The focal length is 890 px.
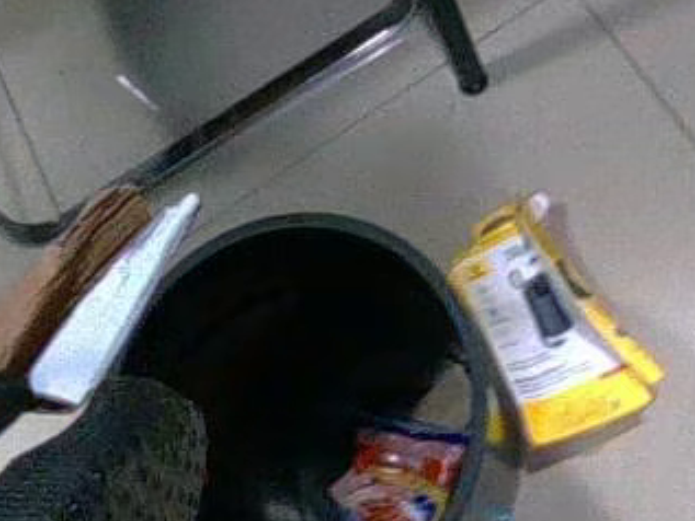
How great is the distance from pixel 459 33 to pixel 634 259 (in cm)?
23.5

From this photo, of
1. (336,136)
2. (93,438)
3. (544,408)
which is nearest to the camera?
(93,438)

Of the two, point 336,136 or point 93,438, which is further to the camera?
point 336,136

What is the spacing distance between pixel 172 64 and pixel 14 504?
35.96 inches

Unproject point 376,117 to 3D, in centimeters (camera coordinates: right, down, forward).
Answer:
(2.9, -13.2, 84.3)

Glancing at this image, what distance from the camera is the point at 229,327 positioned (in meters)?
0.615

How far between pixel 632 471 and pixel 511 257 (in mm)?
199

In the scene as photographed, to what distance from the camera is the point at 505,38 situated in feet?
2.691

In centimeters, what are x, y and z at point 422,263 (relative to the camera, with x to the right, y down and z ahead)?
(4.3, 0.2, 50.0)

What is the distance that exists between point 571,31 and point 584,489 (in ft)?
1.334

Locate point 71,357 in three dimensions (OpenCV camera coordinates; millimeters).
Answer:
(-82, 30, 272)

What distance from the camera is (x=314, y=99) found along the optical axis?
873 millimetres

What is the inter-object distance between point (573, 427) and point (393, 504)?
15.3cm

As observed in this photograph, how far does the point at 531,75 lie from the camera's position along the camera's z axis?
2.622 ft

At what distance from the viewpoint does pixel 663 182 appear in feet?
2.375

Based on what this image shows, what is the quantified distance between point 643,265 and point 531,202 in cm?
10.8

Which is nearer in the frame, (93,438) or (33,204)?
(93,438)

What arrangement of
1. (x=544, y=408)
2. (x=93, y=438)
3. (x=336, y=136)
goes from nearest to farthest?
1. (x=93, y=438)
2. (x=544, y=408)
3. (x=336, y=136)

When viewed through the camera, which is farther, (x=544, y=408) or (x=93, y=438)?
(x=544, y=408)

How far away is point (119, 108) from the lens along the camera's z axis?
0.954 metres

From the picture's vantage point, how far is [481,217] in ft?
2.533

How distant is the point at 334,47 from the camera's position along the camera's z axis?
0.872m

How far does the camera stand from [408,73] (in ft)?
2.773
